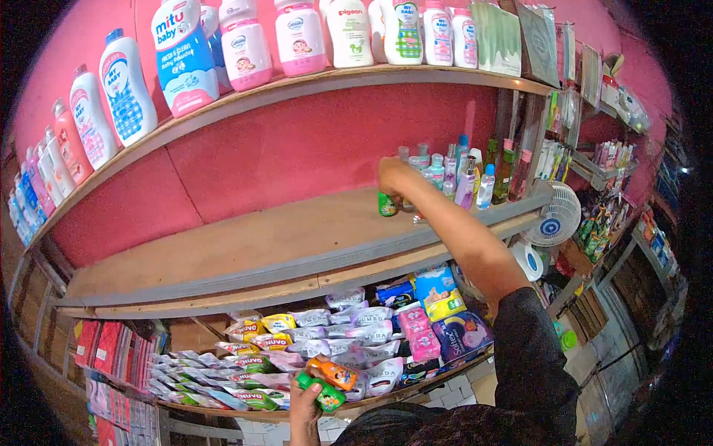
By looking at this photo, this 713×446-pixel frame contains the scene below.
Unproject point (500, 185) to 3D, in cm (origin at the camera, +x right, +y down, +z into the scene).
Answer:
(42.7, -10.3, 52.5)

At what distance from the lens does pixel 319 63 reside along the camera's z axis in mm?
257

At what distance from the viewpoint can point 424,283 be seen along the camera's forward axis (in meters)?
0.686

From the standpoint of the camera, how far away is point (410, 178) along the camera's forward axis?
0.360m

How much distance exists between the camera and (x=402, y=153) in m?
0.544

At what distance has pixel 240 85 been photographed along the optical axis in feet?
0.811

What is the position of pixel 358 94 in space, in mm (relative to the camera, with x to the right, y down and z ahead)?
(29, -337, 531)

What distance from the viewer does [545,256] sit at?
41.73 inches

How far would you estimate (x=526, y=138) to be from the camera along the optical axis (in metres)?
0.512

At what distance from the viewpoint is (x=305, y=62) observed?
245mm

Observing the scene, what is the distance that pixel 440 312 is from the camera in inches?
24.66

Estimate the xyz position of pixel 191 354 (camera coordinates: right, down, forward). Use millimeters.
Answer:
(-566, 480, 574)

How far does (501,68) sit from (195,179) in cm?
79.5
